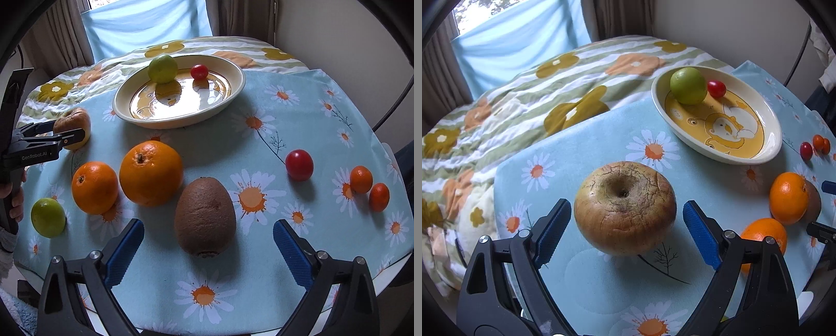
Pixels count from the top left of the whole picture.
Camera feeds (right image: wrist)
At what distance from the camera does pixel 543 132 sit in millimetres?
481

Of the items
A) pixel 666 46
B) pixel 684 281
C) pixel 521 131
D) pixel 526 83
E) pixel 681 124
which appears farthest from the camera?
pixel 666 46

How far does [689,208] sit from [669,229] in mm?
20

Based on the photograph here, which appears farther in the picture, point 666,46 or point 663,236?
point 666,46

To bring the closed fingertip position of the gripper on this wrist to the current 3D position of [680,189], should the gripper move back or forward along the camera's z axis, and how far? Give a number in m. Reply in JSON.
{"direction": "forward", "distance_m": 0.022}

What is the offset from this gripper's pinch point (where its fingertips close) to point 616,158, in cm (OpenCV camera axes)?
(-1.3, -3.4, 4.7)

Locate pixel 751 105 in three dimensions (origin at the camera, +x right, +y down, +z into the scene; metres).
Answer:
(0.210, -0.090, 0.200)

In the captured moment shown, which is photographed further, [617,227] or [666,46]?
[666,46]

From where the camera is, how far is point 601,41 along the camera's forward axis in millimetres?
893

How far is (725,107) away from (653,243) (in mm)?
226

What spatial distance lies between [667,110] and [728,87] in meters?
0.14

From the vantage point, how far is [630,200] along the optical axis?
0.09 metres

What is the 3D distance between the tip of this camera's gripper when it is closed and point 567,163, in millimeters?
90

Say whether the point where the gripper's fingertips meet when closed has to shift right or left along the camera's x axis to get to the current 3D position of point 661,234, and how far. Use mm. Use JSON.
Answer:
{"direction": "right", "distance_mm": 20}

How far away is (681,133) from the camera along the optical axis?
146 millimetres

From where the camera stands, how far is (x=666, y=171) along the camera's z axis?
16.6cm

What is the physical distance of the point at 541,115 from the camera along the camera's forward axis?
525 millimetres

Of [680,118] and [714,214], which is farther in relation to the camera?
[680,118]

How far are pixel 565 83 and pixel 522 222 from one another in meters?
0.65

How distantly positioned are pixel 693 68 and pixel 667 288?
0.26 metres

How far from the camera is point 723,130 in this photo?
0.18m

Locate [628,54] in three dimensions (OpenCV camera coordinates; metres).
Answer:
(0.004, -0.545, 0.719)

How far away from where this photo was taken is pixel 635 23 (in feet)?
3.35

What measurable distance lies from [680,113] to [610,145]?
10.3cm

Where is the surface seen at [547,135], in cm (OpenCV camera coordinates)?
(-26.0, -7.4, 46.9)

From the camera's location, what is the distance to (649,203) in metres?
0.09

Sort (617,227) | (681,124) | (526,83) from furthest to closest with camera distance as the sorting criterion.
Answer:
(526,83), (681,124), (617,227)
